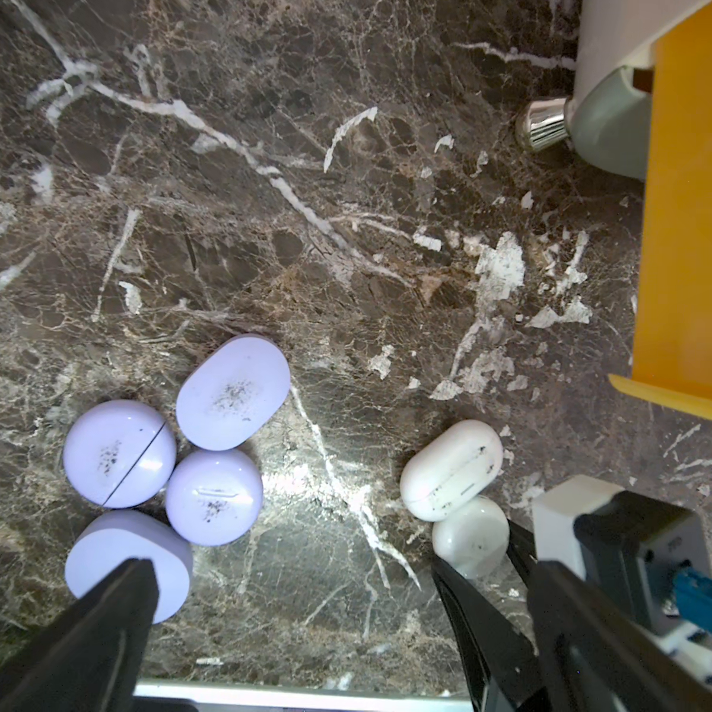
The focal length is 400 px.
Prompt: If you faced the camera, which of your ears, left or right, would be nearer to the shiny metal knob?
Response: left

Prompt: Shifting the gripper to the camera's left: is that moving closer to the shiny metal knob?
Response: no

